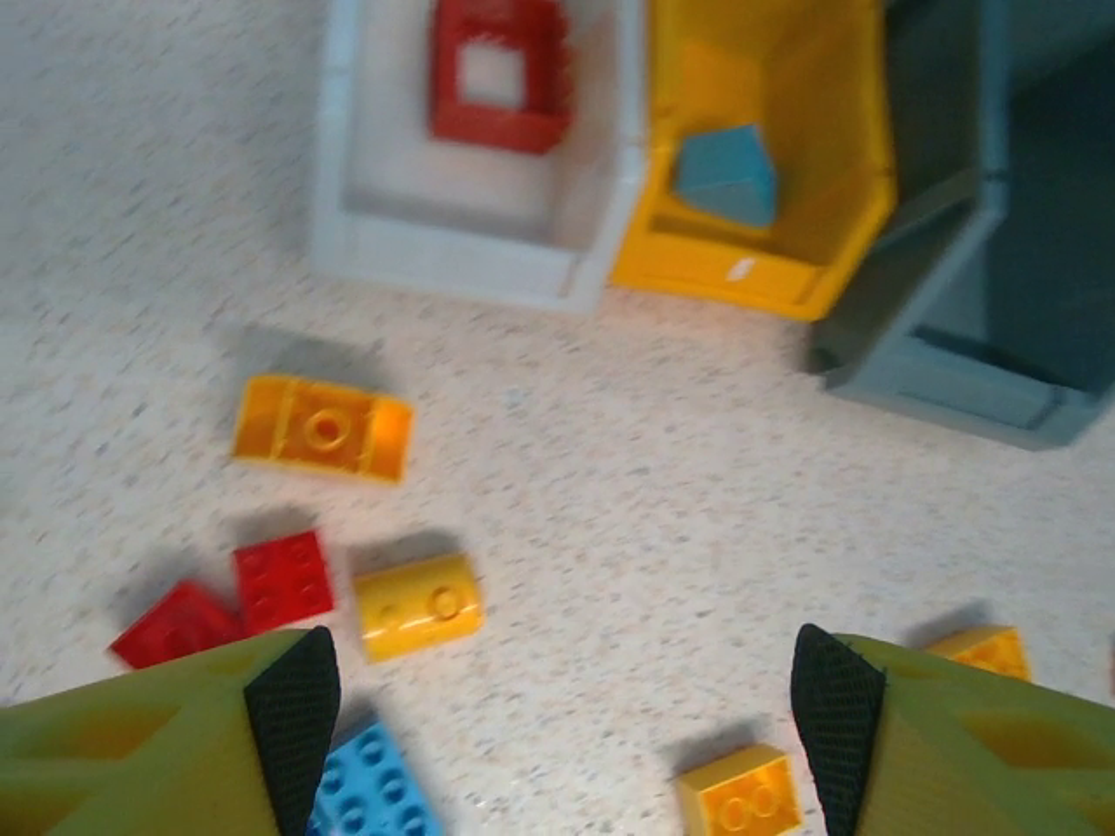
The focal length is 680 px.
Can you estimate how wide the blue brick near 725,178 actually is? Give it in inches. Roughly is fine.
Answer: 2 inches
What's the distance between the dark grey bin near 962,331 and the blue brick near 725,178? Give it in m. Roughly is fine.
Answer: 0.19 meters
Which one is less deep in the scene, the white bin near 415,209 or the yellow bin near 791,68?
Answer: the white bin
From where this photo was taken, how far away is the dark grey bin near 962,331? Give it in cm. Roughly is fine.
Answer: 41 centimeters
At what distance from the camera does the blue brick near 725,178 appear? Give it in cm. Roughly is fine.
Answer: 34 centimeters
